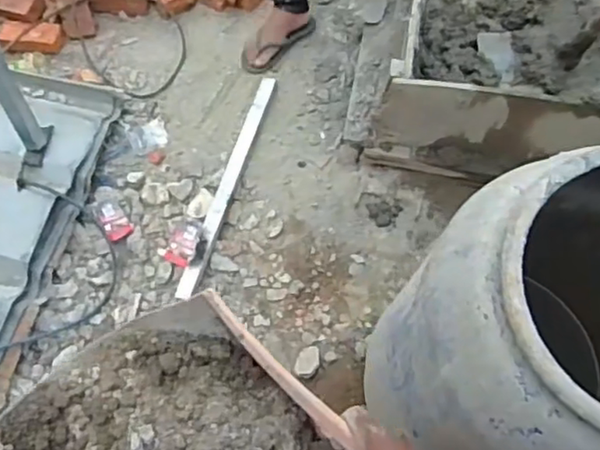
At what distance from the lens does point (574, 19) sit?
5.645ft

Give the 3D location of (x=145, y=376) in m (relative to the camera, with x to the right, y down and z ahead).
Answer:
(-0.135, 0.134, 0.542)

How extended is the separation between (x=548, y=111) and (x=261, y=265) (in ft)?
2.365

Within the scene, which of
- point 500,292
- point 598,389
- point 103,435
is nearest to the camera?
point 103,435

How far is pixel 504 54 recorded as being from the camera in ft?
5.216

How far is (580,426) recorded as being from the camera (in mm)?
576

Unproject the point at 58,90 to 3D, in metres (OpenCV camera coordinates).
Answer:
(-0.651, -0.358, 1.697)

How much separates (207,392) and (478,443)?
0.344 metres

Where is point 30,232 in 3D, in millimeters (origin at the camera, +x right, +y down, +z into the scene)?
(-634, 21, 1466)

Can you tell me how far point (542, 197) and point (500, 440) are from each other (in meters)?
0.260

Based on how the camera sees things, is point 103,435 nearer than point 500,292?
Yes

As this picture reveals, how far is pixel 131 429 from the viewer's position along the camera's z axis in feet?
1.753

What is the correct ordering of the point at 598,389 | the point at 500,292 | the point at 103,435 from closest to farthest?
1. the point at 103,435
2. the point at 500,292
3. the point at 598,389

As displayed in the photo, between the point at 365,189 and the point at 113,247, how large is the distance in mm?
643

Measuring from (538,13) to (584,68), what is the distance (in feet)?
0.681

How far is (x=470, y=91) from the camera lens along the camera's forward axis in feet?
4.212

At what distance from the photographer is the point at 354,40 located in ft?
5.942

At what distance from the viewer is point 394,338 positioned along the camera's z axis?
884 mm

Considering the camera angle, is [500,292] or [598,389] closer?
[500,292]

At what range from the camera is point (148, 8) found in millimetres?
1818

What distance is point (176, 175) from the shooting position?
1641 mm

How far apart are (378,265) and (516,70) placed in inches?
24.50
